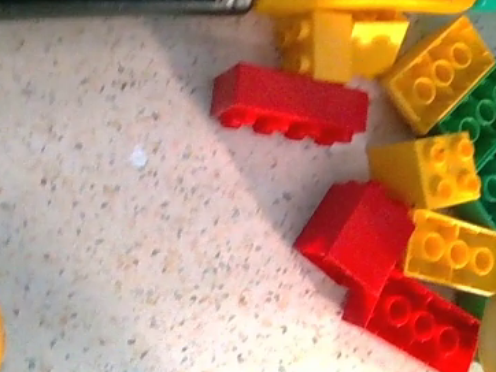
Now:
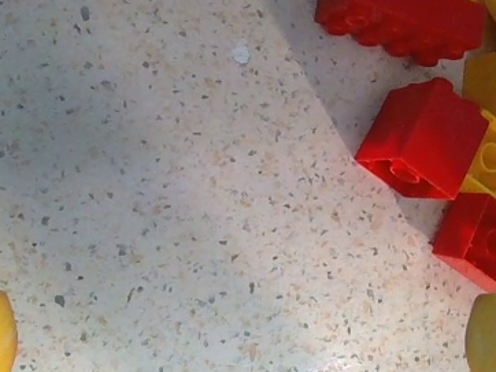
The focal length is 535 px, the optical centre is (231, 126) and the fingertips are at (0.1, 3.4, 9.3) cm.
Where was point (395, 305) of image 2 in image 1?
out of view
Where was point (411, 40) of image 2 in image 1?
[301, 132]
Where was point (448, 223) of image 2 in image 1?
[355, 292]
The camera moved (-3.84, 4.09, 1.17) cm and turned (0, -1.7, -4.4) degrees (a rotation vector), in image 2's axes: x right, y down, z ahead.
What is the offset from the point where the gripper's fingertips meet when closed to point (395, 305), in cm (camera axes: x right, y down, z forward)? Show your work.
Match in image 1: out of view, so can't triangulate
Depth by eye ≈ 23.4 cm
Right of the camera = (x - centre x) · depth / focal length = (395 - 231) · 23.4 / 535 = 7.2 cm
Down from the camera = (y - centre y) · depth / focal length = (305 - 126) · 23.4 / 535 = 7.8 cm
Offset = (right, down, depth) - fingertips = (7.2, 7.8, 23.4) - (0.1, 3.4, 9.3) = (7.1, 4.4, 14.1) cm
Between the fingers? no
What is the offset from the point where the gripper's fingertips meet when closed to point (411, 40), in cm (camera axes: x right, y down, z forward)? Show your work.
Match in image 1: (301, 132)
Lens distortion: small
Corrected for the turn = (301, 132) rotated by (0, 1.7, 4.4) degrees = (317, 138)
Shift in y = 138 - 40 = 98 px
Pixels from centre = 138 - 126 = 12 px
Depth = (focal length · move down - pixels from centre · move ahead) / shift = (535 · 4.09 - 12 · 1.17) / 98 = (2188.15 - 14.04) / 98 = 2174.11 / 98 = 22.2 cm
Right of the camera = (x - centre x) · depth / focal length = (411 - 231) · 22.2 / 535 = 7.5 cm
Down from the camera = (y - centre y) · depth / focal length = (40 - 126) · 22.2 / 535 = -3.6 cm
Offset = (right, down, depth) - fingertips = (7.5, -3.6, 22.2) - (0.1, 3.4, 9.3) = (7.4, -7.0, 12.9) cm
Between the fingers? no
